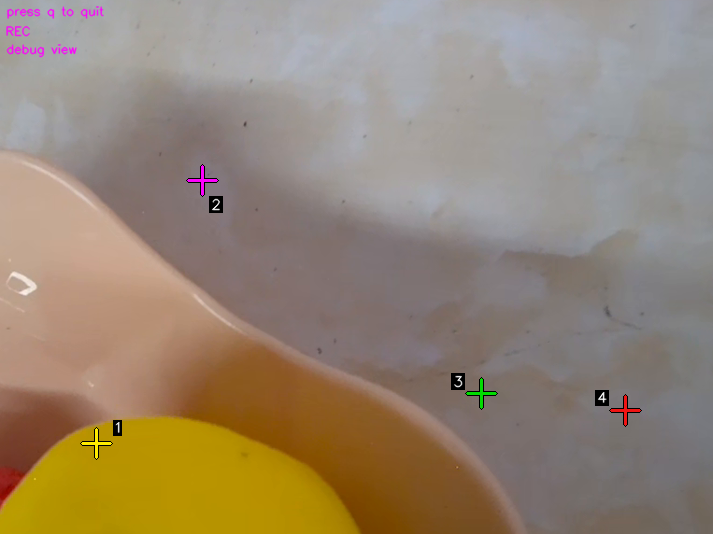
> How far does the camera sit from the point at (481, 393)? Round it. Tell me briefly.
Approximately 17 centimetres.
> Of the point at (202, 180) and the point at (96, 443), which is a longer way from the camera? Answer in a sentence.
I think the point at (202, 180).
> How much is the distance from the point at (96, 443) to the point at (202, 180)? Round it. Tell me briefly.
Around 10 centimetres, point to point.
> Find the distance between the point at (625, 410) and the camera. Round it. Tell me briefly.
16 centimetres or so.
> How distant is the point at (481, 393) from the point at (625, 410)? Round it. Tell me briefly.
Approximately 3 centimetres.
